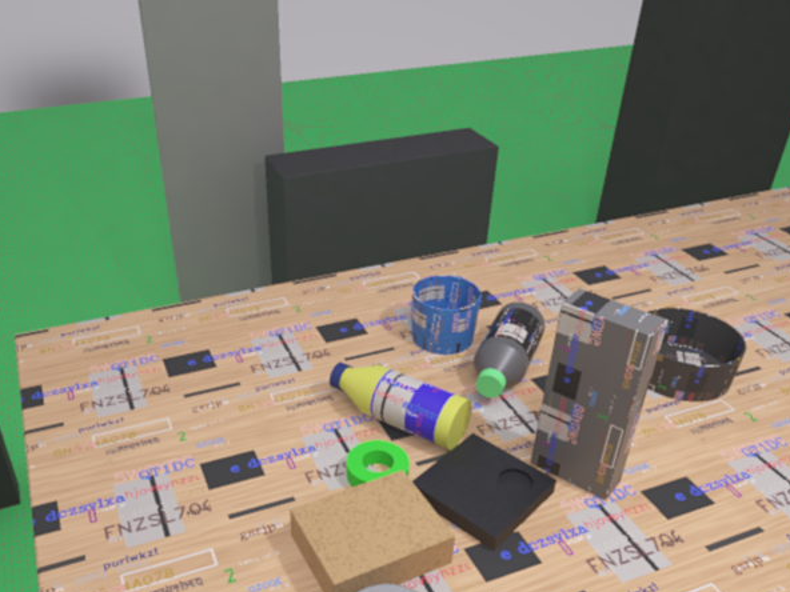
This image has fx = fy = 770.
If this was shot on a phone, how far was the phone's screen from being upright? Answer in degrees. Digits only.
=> 31
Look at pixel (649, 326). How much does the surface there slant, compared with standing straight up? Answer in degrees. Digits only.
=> 89
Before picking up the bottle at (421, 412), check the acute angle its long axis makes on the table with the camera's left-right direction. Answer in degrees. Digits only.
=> 31
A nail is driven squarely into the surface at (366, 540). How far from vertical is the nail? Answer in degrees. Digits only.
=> 0
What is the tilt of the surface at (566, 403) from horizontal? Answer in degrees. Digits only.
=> 90
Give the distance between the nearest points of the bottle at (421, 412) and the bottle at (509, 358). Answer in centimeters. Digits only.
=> 4.3
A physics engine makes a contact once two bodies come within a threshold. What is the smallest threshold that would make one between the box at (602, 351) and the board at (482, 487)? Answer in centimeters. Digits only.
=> 1.9
